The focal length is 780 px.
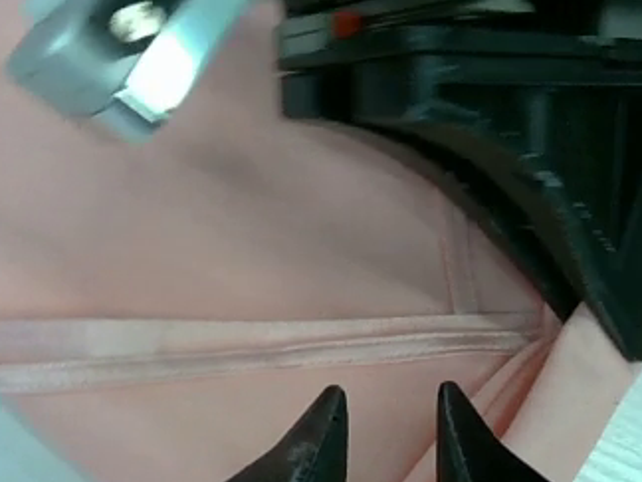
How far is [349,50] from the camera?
0.161 meters

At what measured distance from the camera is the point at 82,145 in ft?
0.926

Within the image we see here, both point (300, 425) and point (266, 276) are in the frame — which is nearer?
point (300, 425)

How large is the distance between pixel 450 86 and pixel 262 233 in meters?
0.123

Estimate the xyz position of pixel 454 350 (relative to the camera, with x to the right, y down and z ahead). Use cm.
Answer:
(4.2, 3.4, 24.1)

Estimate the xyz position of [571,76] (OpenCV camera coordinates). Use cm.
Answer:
(5.4, -3.5, 16.6)

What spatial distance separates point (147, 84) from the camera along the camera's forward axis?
0.138 m

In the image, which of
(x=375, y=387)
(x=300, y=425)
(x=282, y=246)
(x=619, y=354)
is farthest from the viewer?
(x=282, y=246)

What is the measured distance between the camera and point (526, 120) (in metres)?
0.164

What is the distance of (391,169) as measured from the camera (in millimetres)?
266

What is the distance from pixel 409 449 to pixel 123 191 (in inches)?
5.12

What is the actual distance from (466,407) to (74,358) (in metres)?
0.159

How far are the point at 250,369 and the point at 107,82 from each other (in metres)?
0.130

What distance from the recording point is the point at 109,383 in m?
0.249

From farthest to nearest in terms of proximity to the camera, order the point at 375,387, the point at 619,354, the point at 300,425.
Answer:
the point at 375,387 > the point at 619,354 > the point at 300,425

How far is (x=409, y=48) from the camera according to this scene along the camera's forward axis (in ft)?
0.483

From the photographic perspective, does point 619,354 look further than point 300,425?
Yes

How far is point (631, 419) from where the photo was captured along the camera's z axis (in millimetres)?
226

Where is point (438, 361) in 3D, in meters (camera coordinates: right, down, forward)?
(0.037, 0.038, 0.240)

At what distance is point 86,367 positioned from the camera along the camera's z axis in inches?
9.91

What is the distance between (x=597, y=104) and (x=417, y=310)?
3.69 inches

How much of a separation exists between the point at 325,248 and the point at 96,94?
0.431 ft

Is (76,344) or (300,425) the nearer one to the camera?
(300,425)
